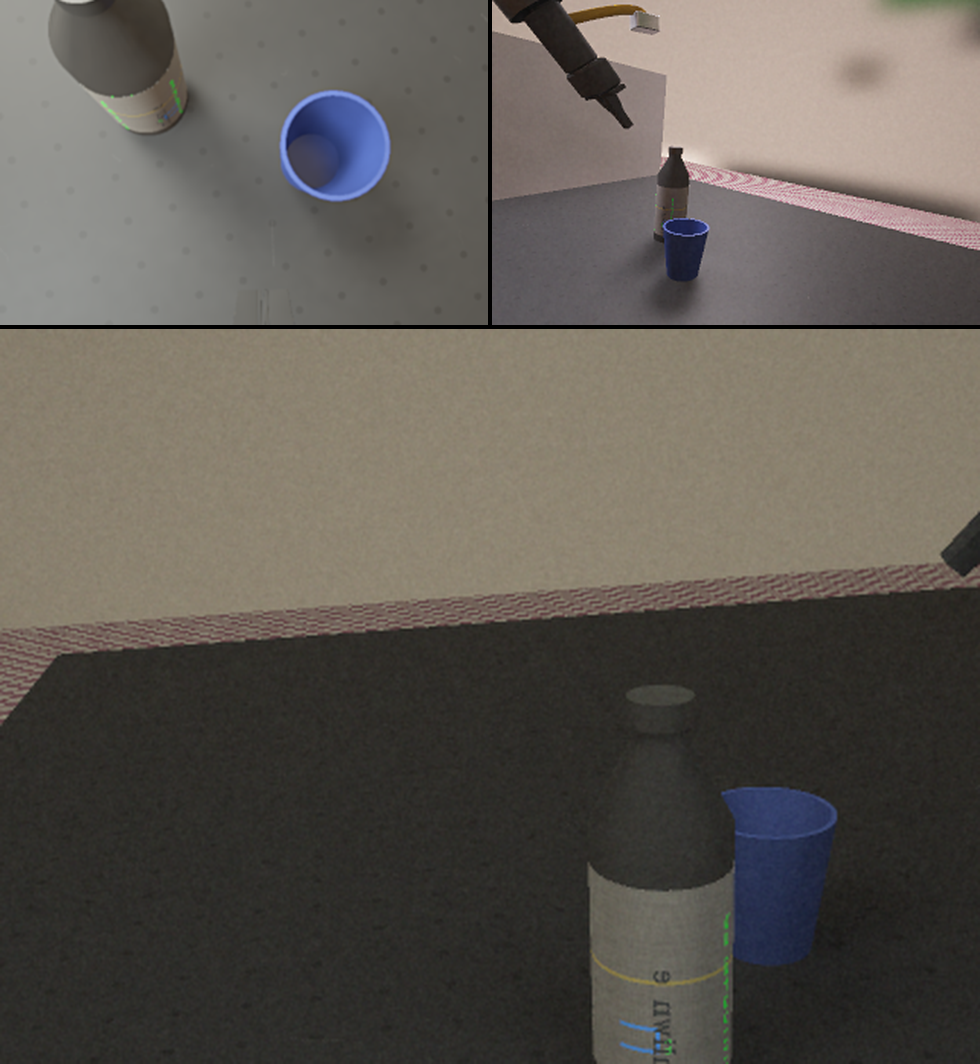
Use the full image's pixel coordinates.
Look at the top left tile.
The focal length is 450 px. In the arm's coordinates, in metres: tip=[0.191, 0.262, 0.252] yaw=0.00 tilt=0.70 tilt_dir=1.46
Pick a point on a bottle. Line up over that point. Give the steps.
Bottle: at (113, 36)
Going straight down, the gripper lands at: (236, 253)
Error right in the image ≈ -0.063 m
Error up in the image ≈ 0.116 m
Image right, in the arm's axes = (cos(yaw), sin(yaw)) = (cos(0.00), sin(0.00)) = (1.000, 0.000)
Image up, in the arm's axes = (-sin(yaw), cos(yaw)) = (0.000, 1.000)
Move = error right * image right + error up * image up = -0.063 * (1.000, 0.000) + 0.116 * (0.000, 1.000) = (-0.063, 0.116) m
New position = tip + move = (0.191, 0.262) + (-0.063, 0.116) = (0.128, 0.378) m
Length of the move = sqrt((-0.063)^2 + 0.116^2) = 0.132 m
Lined up to begin with (within 0.02 m)? 0.132 >= 0.02, so no
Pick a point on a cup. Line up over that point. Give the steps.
Cup: at (334, 146)
Going straight down, the gripper lands at: (236, 253)
Error right in the image ≈ 0.085 m
Error up in the image ≈ 0.088 m
Image right, in the arm's axes = (cos(yaw), sin(yaw)) = (cos(0.00), sin(0.00)) = (1.000, 0.000)
Image up, in the arm's axes = (-sin(yaw), cos(yaw)) = (0.000, 1.000)
Move = error right * image right + error up * image up = 0.085 * (1.000, 0.000) + 0.088 * (0.000, 1.000) = (0.085, 0.088) m
New position = tip + move = (0.191, 0.262) + (0.085, 0.088) = (0.276, 0.350) m
Length of the move = sqrt(0.085^2 + 0.088^2) = 0.122 m
Lined up to begin with (within 0.02 m)? 0.122 >= 0.02, so no
